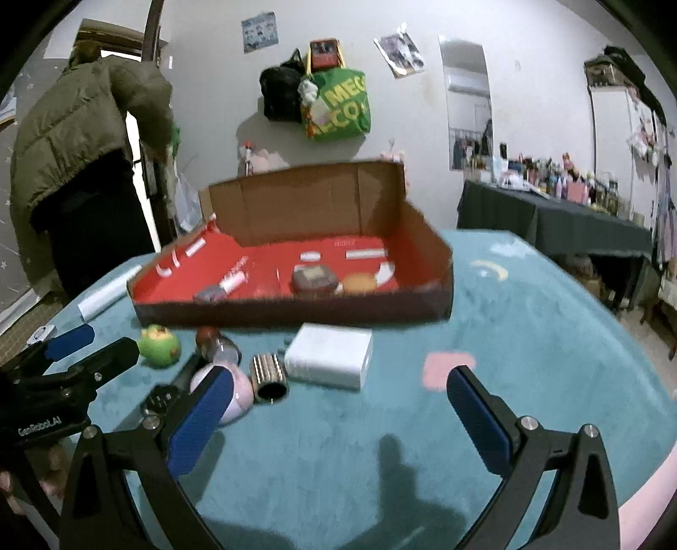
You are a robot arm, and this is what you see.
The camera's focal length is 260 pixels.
Is the surface at 536,167 located more distant from the camera compared to the white power adapter at 332,356? Answer yes or no. Yes.
Depth estimate for the surface at 206,268, please. About 14.6 inches.
Let me check the distance from the surface at 392,408 to the white power adapter at 332,356. About 2.2 inches.
How far does the camera sit from the surface at 469,209? About 49.0 inches.
